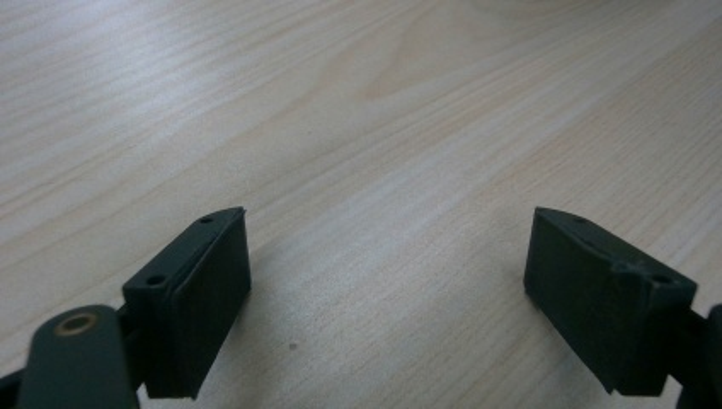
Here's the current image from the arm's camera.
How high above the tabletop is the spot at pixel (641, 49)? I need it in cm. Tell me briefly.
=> Its height is 0.0 centimetres.
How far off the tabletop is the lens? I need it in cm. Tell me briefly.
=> The camera is at 10.2 centimetres.
